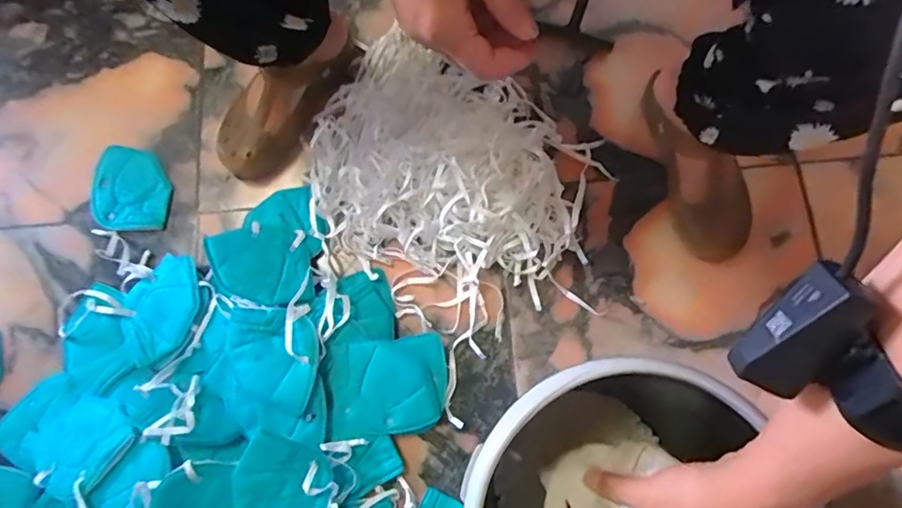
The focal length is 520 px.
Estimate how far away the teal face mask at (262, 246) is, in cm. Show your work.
Endpoints: (282, 189), (282, 306)
True span ≈ 14.4 cm
Span in pixels = 306 - 189 = 117 px
Depth = focal length · true span / span in pixels = 520 · 14.4 / 117 = 64.0 cm
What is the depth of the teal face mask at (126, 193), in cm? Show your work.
Endpoints: (124, 145), (124, 231)
True span ≈ 11.2 cm
Span in pixels = 231 - 145 = 86 px
Depth = focal length · true span / span in pixels = 520 · 11.2 / 86 = 67.7 cm
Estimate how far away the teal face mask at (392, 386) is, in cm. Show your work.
Endpoints: (324, 381), (448, 381)
True span ≈ 14.6 cm
Span in pixels = 448 - 324 = 124 px
Depth = focal length · true span / span in pixels = 520 · 14.6 / 124 = 61.2 cm
